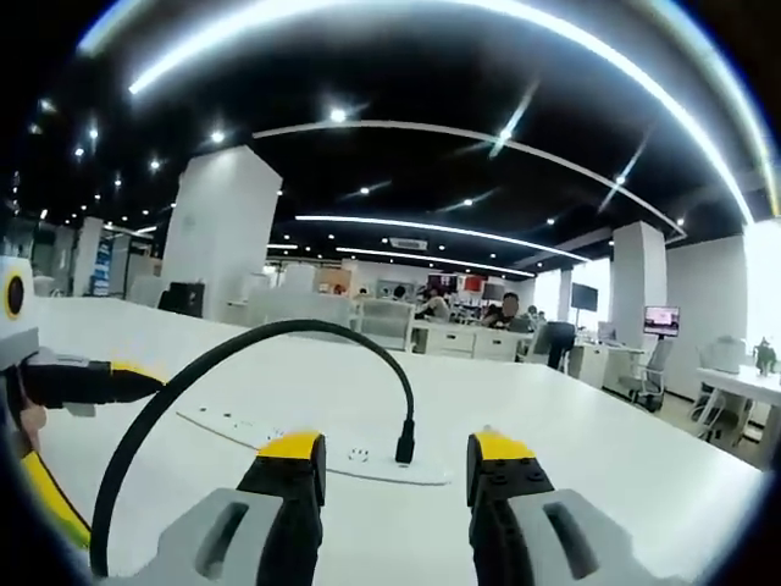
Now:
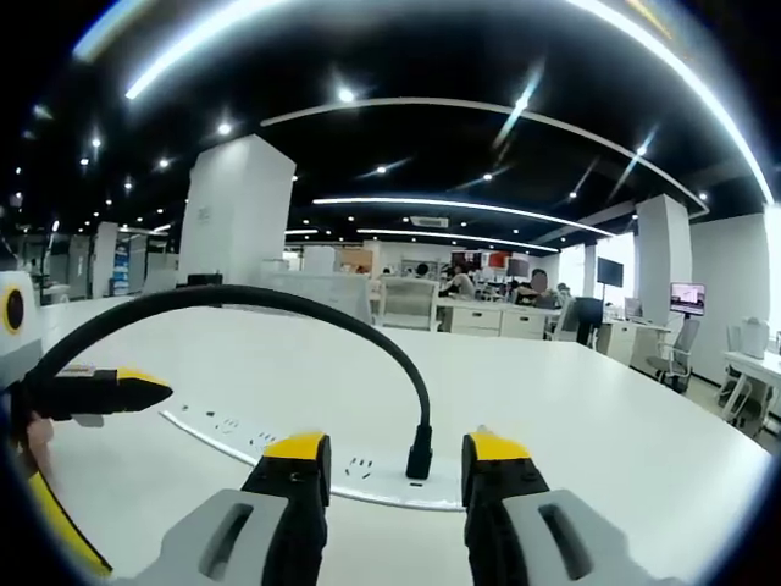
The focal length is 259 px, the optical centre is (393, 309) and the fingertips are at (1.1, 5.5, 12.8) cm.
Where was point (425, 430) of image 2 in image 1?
[409, 424]
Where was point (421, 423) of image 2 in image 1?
[407, 418]
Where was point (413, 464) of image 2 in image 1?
[400, 451]
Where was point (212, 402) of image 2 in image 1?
[206, 398]
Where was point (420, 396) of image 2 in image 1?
[407, 394]
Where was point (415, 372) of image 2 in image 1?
[403, 375]
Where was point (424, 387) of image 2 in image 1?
[410, 388]
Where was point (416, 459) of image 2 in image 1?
[403, 447]
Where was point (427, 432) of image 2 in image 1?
[411, 426]
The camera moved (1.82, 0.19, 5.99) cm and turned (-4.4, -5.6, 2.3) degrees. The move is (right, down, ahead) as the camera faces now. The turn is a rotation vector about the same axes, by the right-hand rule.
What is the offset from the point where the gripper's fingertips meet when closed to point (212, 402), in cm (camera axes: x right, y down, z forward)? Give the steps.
Same point in image 1: (206, 398)
Lens distortion: too large to triangulate
Estimated depth: about 21.9 cm
Right of the camera: about -19.8 cm
Down from the camera: about 10.1 cm
Offset = (right, down, depth) - fingertips = (-19.8, 10.1, 21.9) - (1.1, 5.5, 12.8) = (-20.9, 4.6, 9.1) cm
Between the fingers? no
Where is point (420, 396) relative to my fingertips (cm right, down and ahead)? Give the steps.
Same point in image 1: (407, 394)
Lens distortion: small
Corrected for the turn = (407, 394) rotated by (4.4, 5.6, -2.3) degrees = (435, 372)
Parallax in y = 372 - 396 = -24 px
Pixels from centre = 372 - 309 = 63 px
Depth = (focal length * move down - pixels from centre * move ahead) / parallax = (259 * 0.19 - 63 * 5.99) / (-24) = (49.21 - 377.37) / (-24) = -328.16 / (-24) = 13.7 cm
Right of the camera: about 1.5 cm
Down from the camera: about 4.8 cm
Offset = (right, down, depth) - fingertips = (1.5, 4.8, 13.7) - (1.1, 5.5, 12.8) = (0.4, -0.7, 0.9) cm
Between the fingers? maybe
